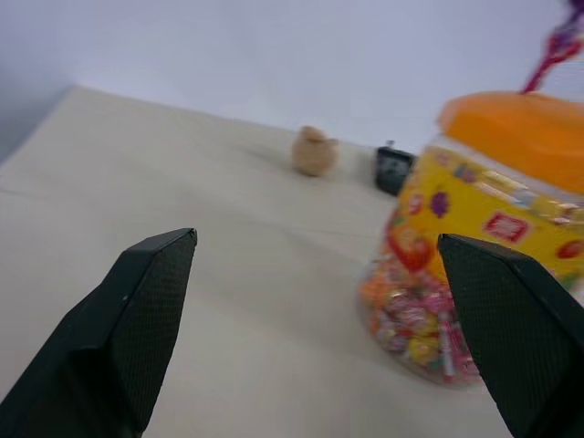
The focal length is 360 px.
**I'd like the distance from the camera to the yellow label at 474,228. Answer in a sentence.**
That's 21.6 centimeters.

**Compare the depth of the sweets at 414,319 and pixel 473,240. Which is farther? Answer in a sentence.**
The sweets at 414,319 lie farther out.

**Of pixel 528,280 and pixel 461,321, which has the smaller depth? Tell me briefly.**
pixel 528,280

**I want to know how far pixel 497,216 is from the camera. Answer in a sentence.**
The depth is 20.5 centimeters.

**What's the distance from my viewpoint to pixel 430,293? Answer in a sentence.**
It's 24.9 centimeters away.

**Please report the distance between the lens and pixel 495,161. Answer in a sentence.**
I'd estimate 20.4 centimeters.

